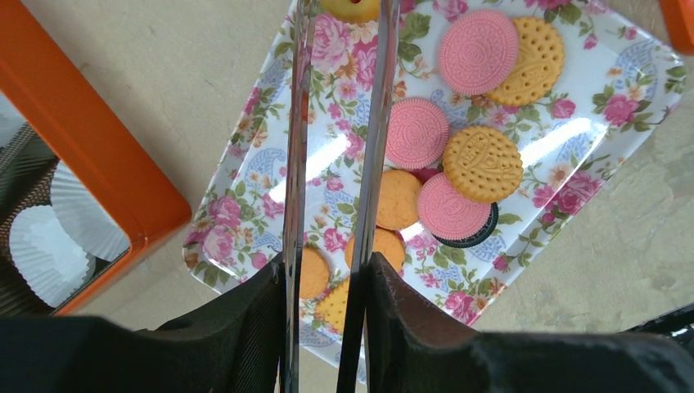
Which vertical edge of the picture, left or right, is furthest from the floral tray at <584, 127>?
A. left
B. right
A.
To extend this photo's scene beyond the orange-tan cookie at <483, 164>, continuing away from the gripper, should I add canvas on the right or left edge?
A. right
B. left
A.
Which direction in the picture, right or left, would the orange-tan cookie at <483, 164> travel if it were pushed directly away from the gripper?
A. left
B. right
B.
